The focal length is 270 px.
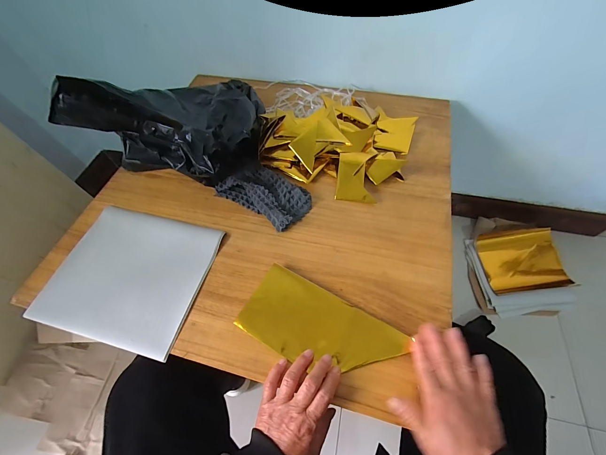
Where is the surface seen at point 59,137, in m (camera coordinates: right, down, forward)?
(-0.887, -0.326, 0.998)

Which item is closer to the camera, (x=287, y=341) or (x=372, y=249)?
(x=287, y=341)

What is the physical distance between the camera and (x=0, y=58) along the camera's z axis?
32.29 inches

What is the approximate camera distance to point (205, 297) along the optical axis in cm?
42.4

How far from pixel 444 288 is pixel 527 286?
2.110 ft

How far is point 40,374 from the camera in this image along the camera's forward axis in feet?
2.57

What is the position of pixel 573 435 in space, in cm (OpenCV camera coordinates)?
(67.0, 51.7, 67.9)

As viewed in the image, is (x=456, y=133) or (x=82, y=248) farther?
(x=456, y=133)

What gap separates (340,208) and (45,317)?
493 millimetres

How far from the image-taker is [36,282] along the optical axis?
446 millimetres

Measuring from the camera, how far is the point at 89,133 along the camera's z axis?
113.7 cm

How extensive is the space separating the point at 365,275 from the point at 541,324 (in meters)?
0.74

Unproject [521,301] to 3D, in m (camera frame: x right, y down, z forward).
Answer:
(0.658, 0.221, 0.823)

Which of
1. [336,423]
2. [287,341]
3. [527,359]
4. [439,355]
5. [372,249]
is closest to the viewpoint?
[439,355]

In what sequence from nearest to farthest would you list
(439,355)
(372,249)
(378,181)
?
(439,355) < (372,249) < (378,181)

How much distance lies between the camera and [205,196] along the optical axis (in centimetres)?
53.0

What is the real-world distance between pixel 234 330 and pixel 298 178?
11.46 inches

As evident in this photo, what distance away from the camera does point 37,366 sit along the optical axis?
779mm

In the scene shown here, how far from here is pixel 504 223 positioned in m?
0.94

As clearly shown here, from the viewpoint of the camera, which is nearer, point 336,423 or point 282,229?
point 282,229

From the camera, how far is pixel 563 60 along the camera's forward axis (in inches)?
25.97

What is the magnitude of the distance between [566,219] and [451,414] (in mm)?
972

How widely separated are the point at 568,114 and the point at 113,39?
4.855ft
